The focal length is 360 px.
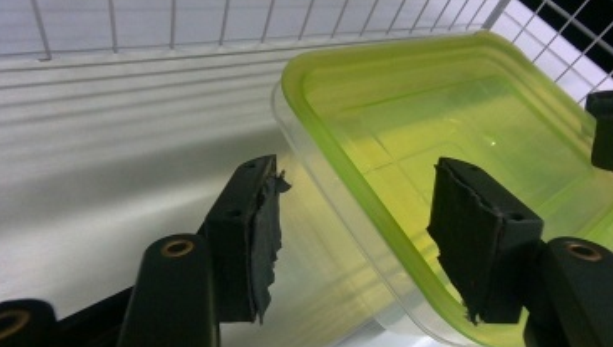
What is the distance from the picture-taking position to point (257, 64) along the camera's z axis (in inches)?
7.82

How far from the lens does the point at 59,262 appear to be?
0.373ft

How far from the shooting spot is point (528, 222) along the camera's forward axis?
6.6 cm

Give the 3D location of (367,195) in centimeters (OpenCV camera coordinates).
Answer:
(1.6, 0.6, 9.5)

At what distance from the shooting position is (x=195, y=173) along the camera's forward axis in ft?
0.48

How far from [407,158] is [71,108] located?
0.485 feet

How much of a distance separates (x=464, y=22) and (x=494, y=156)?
187 mm

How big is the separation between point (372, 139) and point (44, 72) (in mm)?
144

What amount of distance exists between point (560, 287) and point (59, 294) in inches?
4.96

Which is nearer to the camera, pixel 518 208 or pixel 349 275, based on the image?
pixel 518 208

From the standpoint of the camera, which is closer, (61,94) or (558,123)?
(61,94)

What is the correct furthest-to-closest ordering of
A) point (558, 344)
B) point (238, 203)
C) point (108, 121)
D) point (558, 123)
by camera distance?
1. point (558, 123)
2. point (108, 121)
3. point (238, 203)
4. point (558, 344)

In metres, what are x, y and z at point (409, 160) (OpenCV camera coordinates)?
(0.051, -0.007, 0.179)

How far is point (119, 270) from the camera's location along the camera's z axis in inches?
4.63

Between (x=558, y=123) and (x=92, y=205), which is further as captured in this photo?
(x=558, y=123)

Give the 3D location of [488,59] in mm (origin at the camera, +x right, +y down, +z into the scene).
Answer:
(104, -65, 203)

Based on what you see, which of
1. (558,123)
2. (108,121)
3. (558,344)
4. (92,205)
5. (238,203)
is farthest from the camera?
(558,123)

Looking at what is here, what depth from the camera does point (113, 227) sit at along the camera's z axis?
0.409 ft

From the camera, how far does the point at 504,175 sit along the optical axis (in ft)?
0.61

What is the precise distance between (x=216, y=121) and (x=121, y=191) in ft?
0.17

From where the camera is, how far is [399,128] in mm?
185

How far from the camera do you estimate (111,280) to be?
115mm

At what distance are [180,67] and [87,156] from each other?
6.5 centimetres
